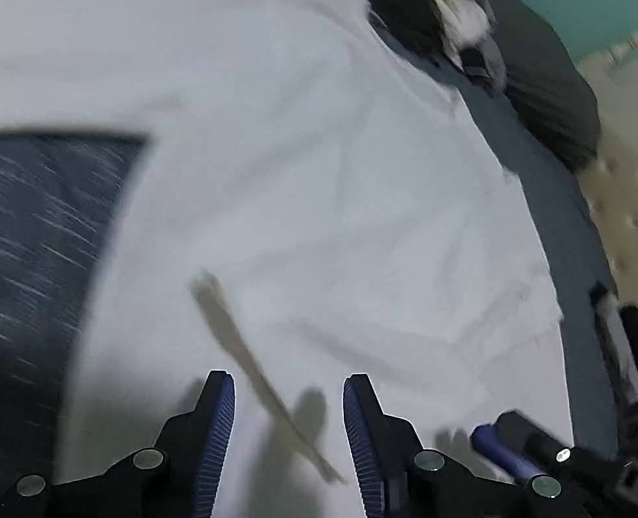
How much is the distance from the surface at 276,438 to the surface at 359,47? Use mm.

approx. 326 mm

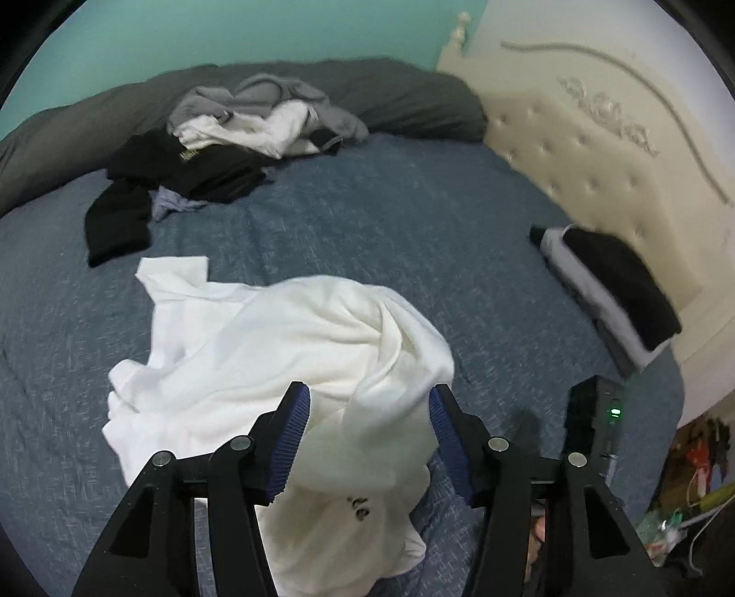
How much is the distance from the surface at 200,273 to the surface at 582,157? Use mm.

approx. 947 mm

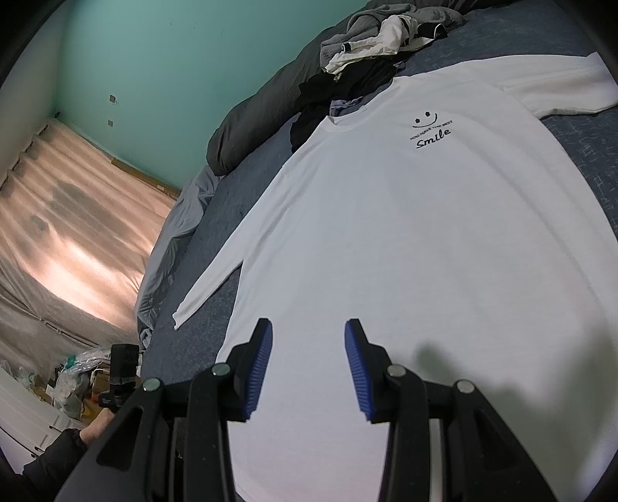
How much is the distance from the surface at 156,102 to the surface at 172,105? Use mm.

approx. 142 mm

